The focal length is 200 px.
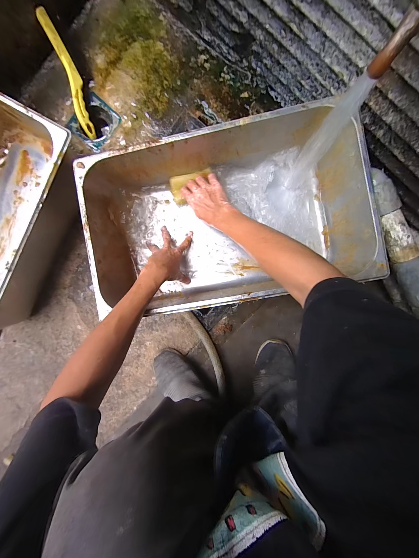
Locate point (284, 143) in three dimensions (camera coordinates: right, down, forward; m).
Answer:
(0.158, -0.286, 0.431)

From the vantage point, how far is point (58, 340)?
1.887 feet

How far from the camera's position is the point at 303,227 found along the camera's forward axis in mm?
485

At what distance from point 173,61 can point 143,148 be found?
301mm

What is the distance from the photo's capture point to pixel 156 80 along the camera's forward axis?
0.503 m

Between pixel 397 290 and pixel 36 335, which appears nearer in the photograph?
pixel 397 290

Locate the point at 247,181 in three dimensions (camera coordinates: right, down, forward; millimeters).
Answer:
(92, -232, 490)

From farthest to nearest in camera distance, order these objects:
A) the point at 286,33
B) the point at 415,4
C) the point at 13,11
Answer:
the point at 13,11, the point at 286,33, the point at 415,4

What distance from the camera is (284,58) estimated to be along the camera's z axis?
39.1 cm

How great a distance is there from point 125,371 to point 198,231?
430 millimetres

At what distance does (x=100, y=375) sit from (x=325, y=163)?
56.8 centimetres

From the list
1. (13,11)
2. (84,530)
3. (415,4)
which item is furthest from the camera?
(13,11)

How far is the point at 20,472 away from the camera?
7.27 inches

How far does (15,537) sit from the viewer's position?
5.76 inches

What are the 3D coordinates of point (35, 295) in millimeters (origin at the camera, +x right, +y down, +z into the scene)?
(-466, 45, 549)

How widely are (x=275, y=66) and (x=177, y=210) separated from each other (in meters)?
0.349

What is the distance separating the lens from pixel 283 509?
0.647 feet

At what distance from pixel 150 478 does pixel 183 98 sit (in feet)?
2.265

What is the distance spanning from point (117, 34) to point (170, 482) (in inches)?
33.46

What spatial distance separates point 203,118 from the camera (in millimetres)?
507

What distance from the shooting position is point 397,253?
0.379 meters

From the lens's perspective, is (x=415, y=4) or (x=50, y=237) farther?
(x=50, y=237)

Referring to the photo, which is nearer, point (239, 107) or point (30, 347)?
point (239, 107)
